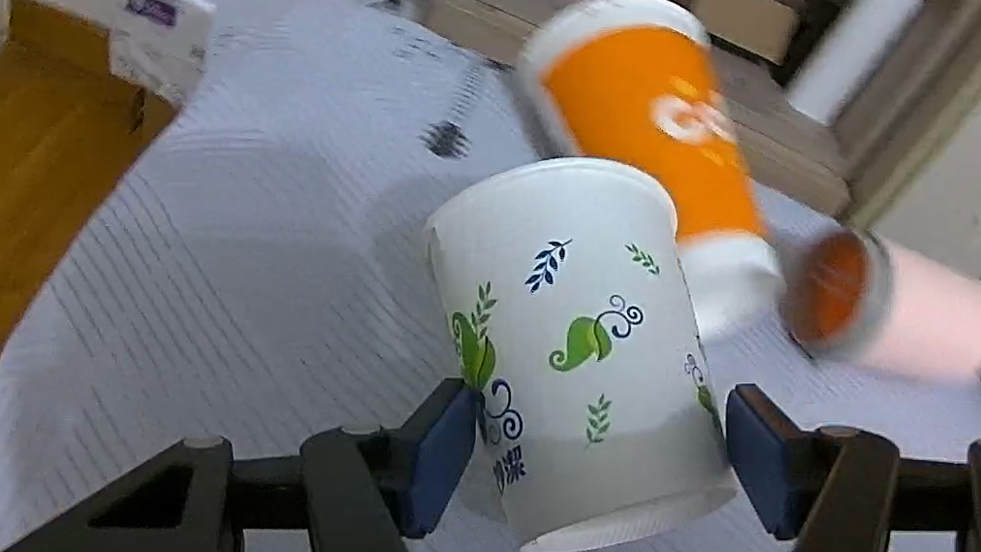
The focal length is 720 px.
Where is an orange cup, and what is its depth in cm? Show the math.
Position in the image: (619, 82)
Edges: (582, 2), (754, 313)
Apparent span = √((754 - 582)² + (313 - 2)²) = 355 px
Real span ≈ 15.3 cm
Distance = focal length × real span / apparent span = 720 × 15.3 / 355 = 31.0 cm
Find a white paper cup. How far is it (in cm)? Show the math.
Position in the image: (571, 323)
Edges: (465, 379), (695, 326)
Apparent span = √((695 - 465)² + (379 - 326)²) = 236 px
Real span ≈ 5.0 cm
Distance = focal length × real span / apparent span = 720 × 5.0 / 236 = 15.3 cm
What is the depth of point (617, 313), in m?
0.144
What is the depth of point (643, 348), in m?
0.143
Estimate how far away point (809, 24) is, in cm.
75.7
